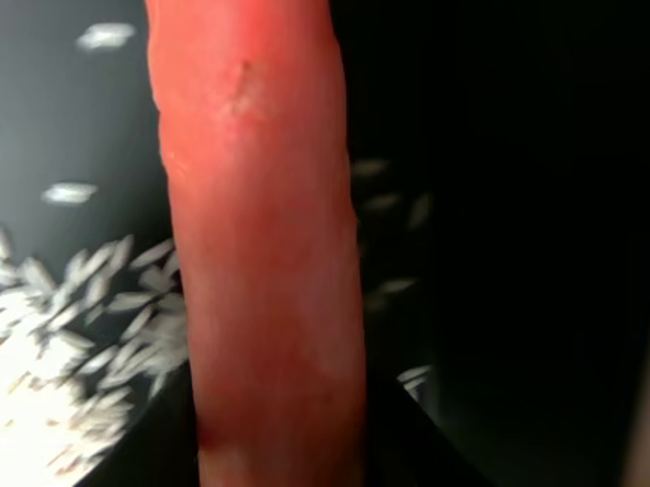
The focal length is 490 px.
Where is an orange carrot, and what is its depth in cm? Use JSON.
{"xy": [244, 50], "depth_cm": 6.4}
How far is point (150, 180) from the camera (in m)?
0.079
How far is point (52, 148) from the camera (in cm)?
7.3
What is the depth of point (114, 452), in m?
0.063
